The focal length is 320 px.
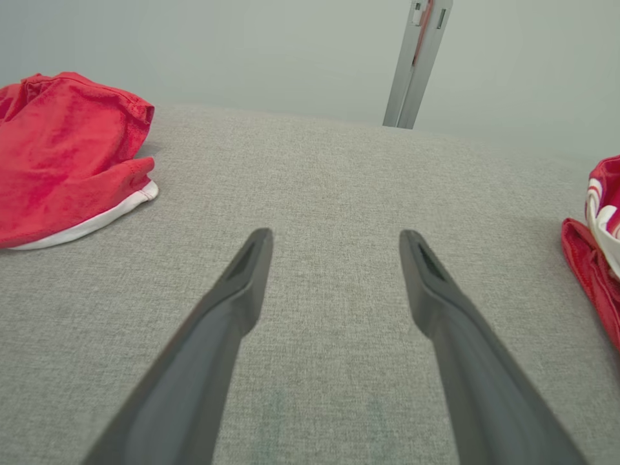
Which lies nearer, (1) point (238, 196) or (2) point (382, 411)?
(2) point (382, 411)

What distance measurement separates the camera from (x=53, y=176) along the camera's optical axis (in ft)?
0.736

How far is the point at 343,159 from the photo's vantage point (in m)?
0.323

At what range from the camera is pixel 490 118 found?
0.709m

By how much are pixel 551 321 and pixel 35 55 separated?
978 mm

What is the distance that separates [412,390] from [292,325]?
73mm

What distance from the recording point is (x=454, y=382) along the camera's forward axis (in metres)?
0.066

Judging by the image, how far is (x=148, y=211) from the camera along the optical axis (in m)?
0.240

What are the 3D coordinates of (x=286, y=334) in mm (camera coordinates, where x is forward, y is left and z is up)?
(180, 13, -57)

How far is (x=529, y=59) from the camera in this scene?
24.52 inches

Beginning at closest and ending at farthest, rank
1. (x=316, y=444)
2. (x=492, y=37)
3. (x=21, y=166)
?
(x=316, y=444), (x=21, y=166), (x=492, y=37)

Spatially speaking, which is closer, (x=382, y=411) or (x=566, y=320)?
(x=382, y=411)

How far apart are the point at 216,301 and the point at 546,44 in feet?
2.762

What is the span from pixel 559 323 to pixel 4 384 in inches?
12.48

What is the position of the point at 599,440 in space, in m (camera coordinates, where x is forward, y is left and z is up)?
(0.154, -0.153, -0.112)

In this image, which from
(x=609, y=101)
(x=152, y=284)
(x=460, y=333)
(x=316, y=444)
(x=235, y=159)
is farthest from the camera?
(x=609, y=101)

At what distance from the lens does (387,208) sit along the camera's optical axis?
0.265 meters

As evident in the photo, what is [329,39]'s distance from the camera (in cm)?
61.8

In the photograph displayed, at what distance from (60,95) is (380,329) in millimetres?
309

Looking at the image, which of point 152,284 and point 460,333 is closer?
point 460,333

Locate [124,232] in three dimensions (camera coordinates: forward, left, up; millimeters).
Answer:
(224, 129, 0)

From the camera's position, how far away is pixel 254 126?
0.370 metres

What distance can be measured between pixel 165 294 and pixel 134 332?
0.026 meters
